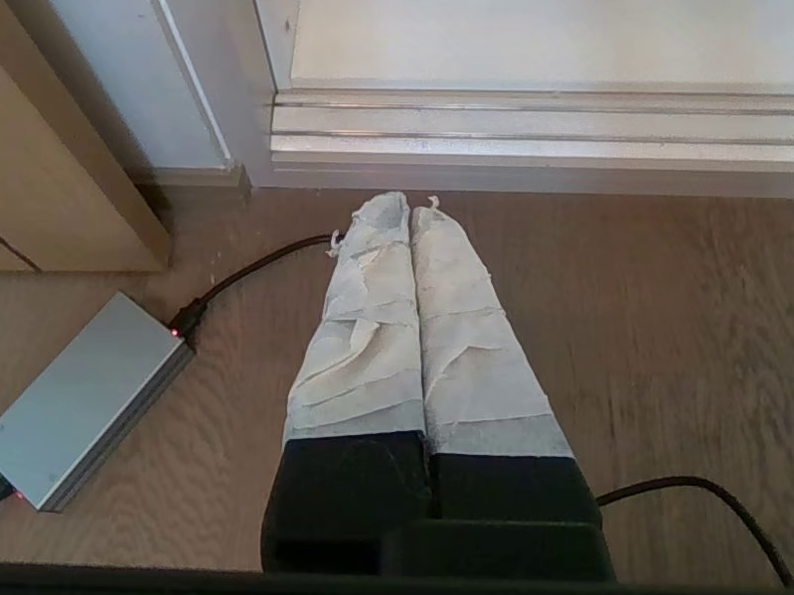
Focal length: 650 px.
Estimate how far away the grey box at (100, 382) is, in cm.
62.9
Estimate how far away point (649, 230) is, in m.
0.78
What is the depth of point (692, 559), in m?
0.62
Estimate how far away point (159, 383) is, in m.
0.70
